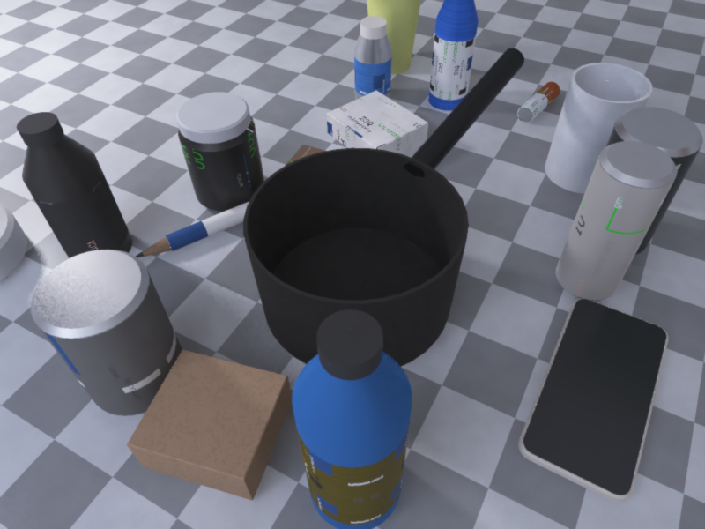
[INFO] real distance the bottle at pixel (352, 422) to the can at pixel (614, 218): 26.7cm
[INFO] the bottle at pixel (352, 422) depth: 26.3cm
[INFO] distance from camera to the can at pixel (614, 218): 41.1cm
[INFO] deeper object, pixel (598, 486) vs the pot at pixel (367, 235): the pot at pixel (367, 235)
[INFO] pixel (567, 55) depth estimate: 77.0cm
